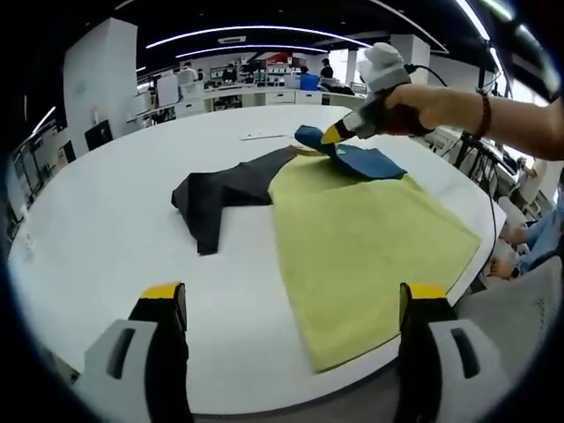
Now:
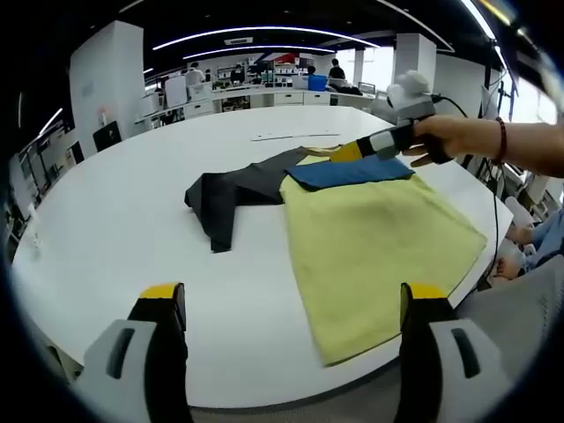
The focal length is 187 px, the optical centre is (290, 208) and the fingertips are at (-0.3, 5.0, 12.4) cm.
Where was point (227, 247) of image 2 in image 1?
[214, 249]
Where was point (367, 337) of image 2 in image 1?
[359, 342]
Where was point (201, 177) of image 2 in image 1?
[188, 177]
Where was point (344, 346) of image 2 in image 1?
[335, 351]
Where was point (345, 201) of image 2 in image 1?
[335, 201]
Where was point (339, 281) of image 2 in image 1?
[328, 284]
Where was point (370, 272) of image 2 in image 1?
[360, 275]
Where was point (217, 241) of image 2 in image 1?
[203, 244]
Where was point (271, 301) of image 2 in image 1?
[259, 305]
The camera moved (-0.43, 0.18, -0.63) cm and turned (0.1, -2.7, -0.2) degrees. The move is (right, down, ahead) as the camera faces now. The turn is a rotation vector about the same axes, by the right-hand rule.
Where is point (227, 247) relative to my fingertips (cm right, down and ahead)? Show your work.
In image 1: (214, 249)
Lens distortion: small
Corrected for the turn = (214, 249) rotated by (-0.1, 2.7, 0.2) degrees = (224, 248)
Disparity in x = 224 − 227 = -3 px, too small to triangulate
Estimated depth ≈ 22.7 cm
Right of the camera ≈ -8.0 cm
Down from the camera ≈ 5.1 cm
Offset = (right, down, depth) − fingertips = (-8.0, 5.1, 22.7) − (-0.3, 5.0, 12.4) = (-7.7, 0.1, 10.3) cm
Between the fingers? no
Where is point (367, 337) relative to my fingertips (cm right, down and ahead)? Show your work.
In image 1: (359, 342)
Lens distortion: too large to triangulate
Estimated depth ≈ 13.6 cm
Right of the camera ≈ 7.5 cm
Down from the camera ≈ 12.5 cm
Offset = (right, down, depth) − fingertips = (7.5, 12.5, 13.6) − (-0.3, 5.0, 12.4) = (7.8, 7.5, 1.2) cm
Between the fingers? no
